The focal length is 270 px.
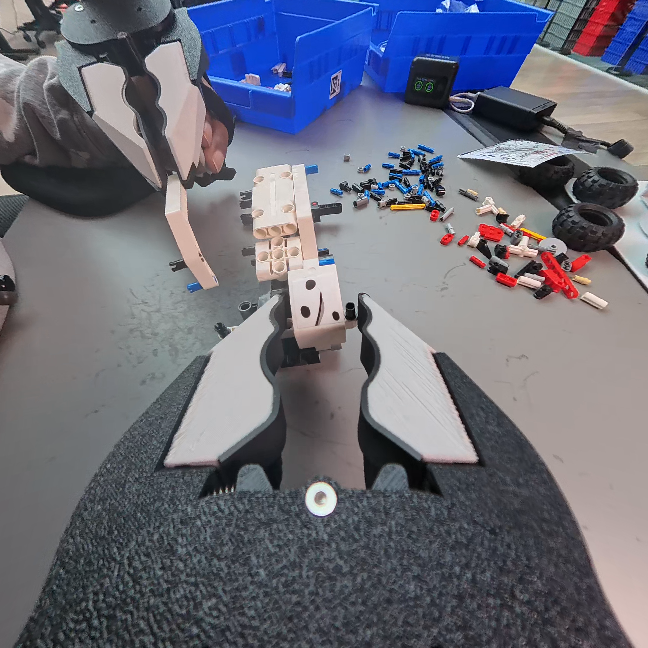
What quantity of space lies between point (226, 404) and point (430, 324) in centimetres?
18.4

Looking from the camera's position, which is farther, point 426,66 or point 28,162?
point 426,66

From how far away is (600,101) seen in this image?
2511 millimetres

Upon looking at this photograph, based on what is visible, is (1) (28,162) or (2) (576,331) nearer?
(2) (576,331)

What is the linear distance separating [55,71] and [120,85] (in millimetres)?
177

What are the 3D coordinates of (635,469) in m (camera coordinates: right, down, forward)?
(0.186, 0.087, 0.162)

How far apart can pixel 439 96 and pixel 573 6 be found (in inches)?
209.38

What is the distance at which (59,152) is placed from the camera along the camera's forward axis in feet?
0.899

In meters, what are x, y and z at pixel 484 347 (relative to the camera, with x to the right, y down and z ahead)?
(0.123, 0.018, 0.208)

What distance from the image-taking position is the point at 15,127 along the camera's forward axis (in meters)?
0.261

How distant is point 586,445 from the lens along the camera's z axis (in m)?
0.170

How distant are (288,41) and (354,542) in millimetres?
772

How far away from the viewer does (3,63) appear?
10.38 inches

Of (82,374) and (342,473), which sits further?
(82,374)

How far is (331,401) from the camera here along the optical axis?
0.594 feet

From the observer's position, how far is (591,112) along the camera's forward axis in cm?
235.1

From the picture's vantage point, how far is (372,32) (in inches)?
22.63

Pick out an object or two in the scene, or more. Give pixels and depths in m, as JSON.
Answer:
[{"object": "model", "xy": [280, 224], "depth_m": 0.138}]
